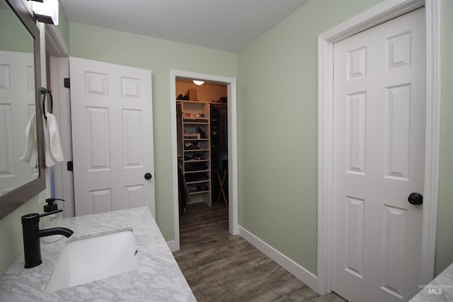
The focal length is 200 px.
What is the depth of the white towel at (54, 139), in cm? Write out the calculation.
Opposite edges: (49, 112), (51, 167)
Physical span ≈ 30.7 cm
Apparent span = √((51 − 49)² + (167 − 112)²) = 55 px
Distance from the camera = focal length × physical span ÷ apparent span = 200 × 30.7 ÷ 55 = 111.6 cm
